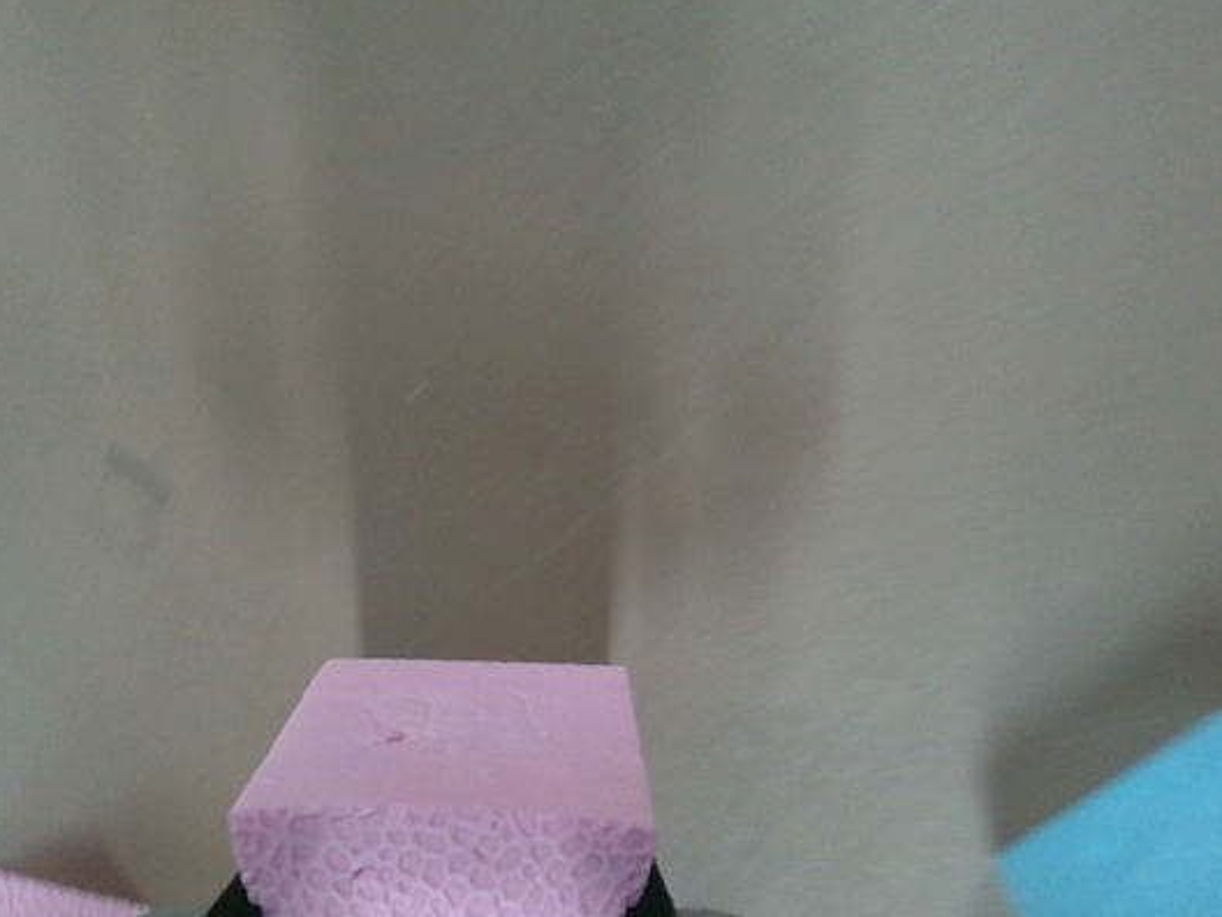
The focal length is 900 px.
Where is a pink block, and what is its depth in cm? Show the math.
Location: (443, 825)
Opposite edges: (244, 881), (644, 881)
Size in pixels = 644 - 244 = 400 px
True size ~ 5.5 cm
Depth = focal length * true size / size in pixels = 900 * 5.5 / 400 = 12.4 cm
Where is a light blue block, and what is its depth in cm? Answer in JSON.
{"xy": [1132, 883], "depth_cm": 17.1}
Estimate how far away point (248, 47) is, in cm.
19.8
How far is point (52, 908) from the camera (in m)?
0.26
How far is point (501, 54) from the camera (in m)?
0.19
